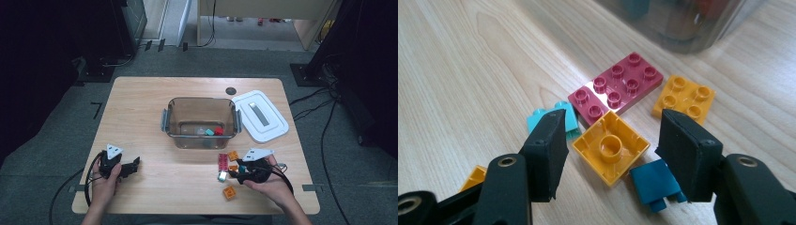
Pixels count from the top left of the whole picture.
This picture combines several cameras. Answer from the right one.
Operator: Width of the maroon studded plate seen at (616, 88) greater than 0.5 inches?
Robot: Yes.
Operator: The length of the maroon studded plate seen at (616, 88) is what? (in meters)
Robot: Approximately 0.062 meters.
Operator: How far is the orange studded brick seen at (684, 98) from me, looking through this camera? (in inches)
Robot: Approximately 5.3 inches.
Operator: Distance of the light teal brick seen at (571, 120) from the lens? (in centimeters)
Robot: Approximately 12.9 centimeters.
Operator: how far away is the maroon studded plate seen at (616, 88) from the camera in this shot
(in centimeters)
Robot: Approximately 14.3 centimeters.
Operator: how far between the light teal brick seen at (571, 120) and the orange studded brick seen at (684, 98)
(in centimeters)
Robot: Approximately 7.6 centimeters.
